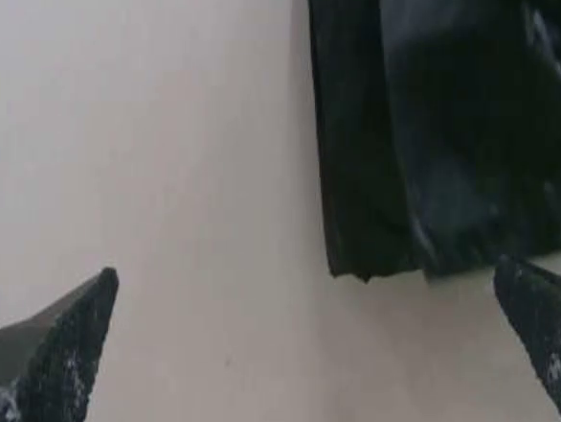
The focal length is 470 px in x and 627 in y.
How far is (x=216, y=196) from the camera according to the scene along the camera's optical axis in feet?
1.42

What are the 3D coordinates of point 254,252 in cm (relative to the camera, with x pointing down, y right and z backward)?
(3.0, -2.5, -44.5)

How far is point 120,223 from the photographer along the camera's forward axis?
42.6cm

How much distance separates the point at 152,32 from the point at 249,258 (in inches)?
6.86

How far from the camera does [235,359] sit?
18.31 inches

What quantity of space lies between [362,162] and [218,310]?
173mm

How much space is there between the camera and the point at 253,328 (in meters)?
0.46

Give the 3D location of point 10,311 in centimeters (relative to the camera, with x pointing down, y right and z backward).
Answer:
(7.1, -25.4, -42.7)

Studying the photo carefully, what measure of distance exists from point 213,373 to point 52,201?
0.20m

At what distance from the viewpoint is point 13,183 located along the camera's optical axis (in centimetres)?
40.6

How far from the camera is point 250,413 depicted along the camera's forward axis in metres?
0.48

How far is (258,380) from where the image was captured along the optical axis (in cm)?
47.2

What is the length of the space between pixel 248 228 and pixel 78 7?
0.666 feet

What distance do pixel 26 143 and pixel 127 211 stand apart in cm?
9.6

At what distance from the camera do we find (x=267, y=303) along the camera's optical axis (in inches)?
17.99

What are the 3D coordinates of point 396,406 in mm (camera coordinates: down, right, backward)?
(156, 123, -494)

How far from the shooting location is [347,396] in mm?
486

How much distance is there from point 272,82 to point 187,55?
0.250ft
